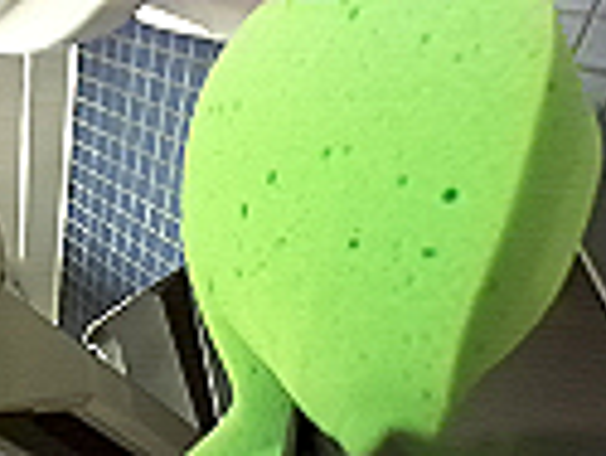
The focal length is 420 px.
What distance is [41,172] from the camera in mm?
1009

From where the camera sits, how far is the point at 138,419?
0.282 meters

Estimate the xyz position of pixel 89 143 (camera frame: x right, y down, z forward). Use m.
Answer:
(-0.516, -0.205, 0.981)

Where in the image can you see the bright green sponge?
(390,220)

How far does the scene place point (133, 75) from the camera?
859mm

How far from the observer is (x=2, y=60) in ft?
2.804

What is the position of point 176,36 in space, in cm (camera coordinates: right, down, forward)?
(-23.7, -35.9, 77.6)

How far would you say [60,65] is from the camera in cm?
96.2

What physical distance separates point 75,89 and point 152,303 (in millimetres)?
722

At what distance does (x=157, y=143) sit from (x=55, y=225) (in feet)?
1.540

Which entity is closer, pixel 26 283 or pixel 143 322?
pixel 143 322

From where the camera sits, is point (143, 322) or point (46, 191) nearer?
point (143, 322)

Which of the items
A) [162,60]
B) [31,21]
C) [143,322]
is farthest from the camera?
[162,60]

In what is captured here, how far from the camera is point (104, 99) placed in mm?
927

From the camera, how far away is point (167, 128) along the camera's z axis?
2.735ft

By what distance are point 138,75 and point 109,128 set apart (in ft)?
0.518

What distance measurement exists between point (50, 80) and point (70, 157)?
0.622 feet

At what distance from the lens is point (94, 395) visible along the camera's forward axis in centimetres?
26.4
